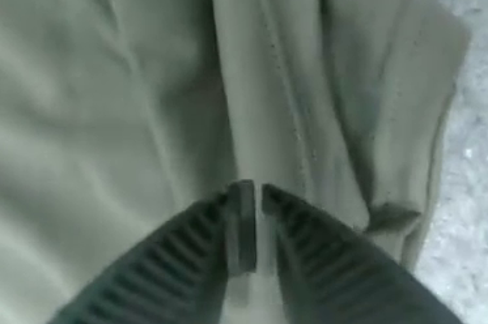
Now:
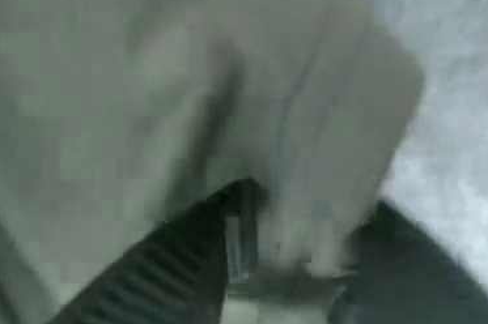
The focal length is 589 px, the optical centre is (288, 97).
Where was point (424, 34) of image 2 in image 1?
[466, 19]
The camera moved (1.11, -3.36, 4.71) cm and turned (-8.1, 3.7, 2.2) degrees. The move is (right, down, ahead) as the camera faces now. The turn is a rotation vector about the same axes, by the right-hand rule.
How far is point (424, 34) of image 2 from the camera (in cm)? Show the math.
In image 1: (466, 19)
Lens distortion: small
With the camera's turn undone = (466, 19) rotated by (8.1, -3.7, -2.2) degrees = (425, -72)
Shift in y = -72 − 34 = -106 px
Pixels from centre = -72 − 97 = -169 px
Depth = (focal length × move down − pixels from centre × move ahead) / shift = (589 × (-3.36) − (-169) × 4.71) / (-106) = (-1979.04 − (-795.99)) / (-106) = -1183.05 / (-106) = 11.2 cm
